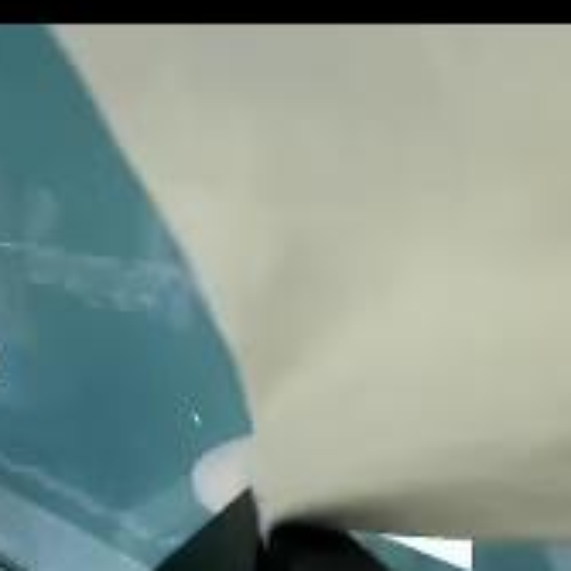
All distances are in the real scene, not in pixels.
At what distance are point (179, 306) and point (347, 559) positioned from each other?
0.130 metres

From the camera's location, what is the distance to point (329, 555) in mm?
145

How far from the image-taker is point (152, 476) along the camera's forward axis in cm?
30.5

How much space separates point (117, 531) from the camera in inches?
13.48

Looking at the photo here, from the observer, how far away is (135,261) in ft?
0.863

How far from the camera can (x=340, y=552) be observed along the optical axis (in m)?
0.148

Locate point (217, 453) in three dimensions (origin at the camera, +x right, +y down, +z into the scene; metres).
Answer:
(-0.024, 0.059, 0.272)

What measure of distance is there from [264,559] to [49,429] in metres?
0.197

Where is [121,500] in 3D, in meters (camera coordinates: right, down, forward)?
(-0.071, 0.093, 0.330)

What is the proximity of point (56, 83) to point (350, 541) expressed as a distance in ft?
0.579

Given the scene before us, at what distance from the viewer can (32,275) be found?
1.023 feet

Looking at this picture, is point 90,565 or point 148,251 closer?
point 148,251

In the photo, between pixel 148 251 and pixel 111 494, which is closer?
pixel 148 251

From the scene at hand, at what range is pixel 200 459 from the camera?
0.280 metres

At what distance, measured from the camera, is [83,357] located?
30.8cm

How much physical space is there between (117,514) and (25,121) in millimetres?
170

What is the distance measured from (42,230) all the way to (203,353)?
0.279 feet

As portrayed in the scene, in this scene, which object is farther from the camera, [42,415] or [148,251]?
[42,415]

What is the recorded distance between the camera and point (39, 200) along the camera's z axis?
0.943 ft

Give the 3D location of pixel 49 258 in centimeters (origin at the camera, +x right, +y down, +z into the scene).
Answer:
(-9.0, -1.0, 29.8)
